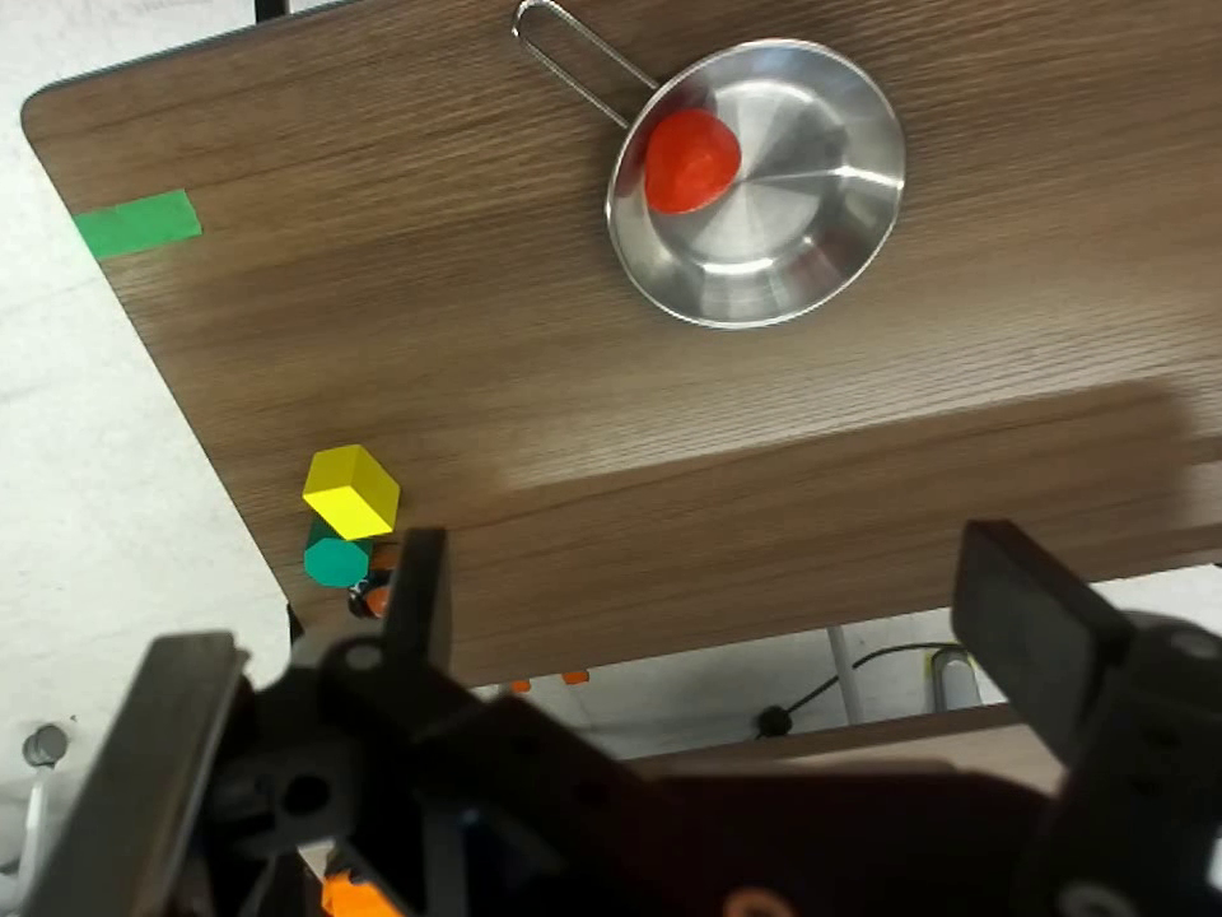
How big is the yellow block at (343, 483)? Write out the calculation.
True size ~ 6.2 cm
Edge pixels: (315, 454), (389, 531)
Size in the image = sqrt((389 - 315)**2 + (531 - 454)**2) = 107 px
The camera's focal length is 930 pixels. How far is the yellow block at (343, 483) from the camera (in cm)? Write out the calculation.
Depth = focal length * true size / size in the image = 930 * 6.2 / 107 = 53.9 cm
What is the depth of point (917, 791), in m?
0.094
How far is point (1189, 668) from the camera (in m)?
0.111
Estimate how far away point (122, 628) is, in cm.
159.2
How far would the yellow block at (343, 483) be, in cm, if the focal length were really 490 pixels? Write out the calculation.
Depth = focal length * true size / size in the image = 490 * 6.2 / 107 = 28.4 cm
